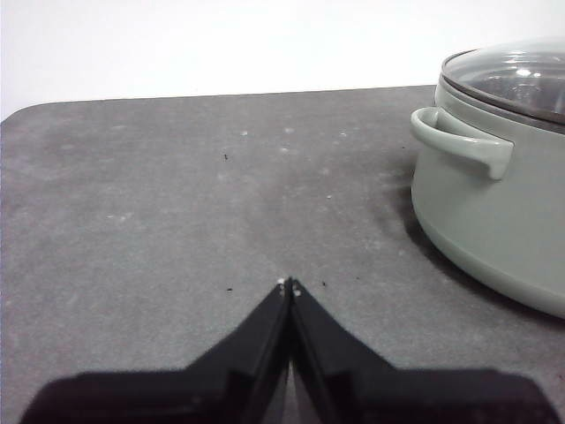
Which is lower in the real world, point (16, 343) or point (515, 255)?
Point (16, 343)
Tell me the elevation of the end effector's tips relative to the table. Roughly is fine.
5 inches
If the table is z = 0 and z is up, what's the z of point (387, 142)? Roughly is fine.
0 inches
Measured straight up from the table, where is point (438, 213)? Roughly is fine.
2 inches
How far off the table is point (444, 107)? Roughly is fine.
5 inches
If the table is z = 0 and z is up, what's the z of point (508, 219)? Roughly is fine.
3 inches
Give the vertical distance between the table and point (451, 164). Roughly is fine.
4 inches
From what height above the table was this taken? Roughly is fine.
8 inches
